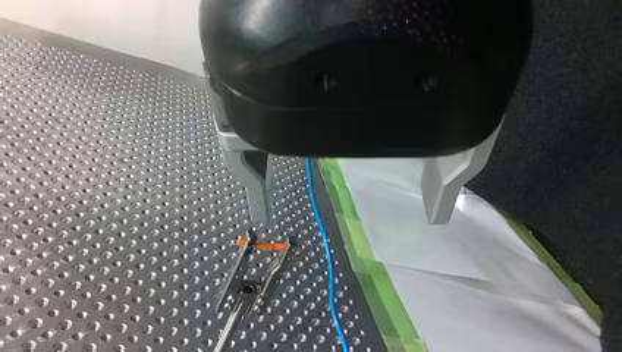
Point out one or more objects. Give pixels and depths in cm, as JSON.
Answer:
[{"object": "orange-tipped clip", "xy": [261, 247], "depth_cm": 25.8}]

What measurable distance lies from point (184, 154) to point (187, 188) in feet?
0.25

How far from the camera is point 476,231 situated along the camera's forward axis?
802 millimetres

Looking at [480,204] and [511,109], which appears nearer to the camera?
[511,109]

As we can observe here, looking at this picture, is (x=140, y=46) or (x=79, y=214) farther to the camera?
(x=140, y=46)

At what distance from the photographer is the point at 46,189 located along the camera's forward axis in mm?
449

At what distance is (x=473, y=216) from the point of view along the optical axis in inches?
33.62

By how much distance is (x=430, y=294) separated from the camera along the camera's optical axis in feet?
1.86

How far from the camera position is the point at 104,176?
0.50 m

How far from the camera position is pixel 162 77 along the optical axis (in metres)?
0.77

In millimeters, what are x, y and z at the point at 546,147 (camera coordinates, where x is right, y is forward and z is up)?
(414, 805, 76)

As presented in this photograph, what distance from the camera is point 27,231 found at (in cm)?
40.0

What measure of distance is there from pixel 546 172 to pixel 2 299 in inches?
32.26

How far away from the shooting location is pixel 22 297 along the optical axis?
347 mm

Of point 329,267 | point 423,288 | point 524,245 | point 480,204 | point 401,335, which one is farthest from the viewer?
point 480,204

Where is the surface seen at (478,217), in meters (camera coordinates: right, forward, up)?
(0.312, 0.856, -0.053)

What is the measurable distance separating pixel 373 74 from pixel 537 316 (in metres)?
0.66

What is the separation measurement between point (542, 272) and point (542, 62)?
1.195 ft
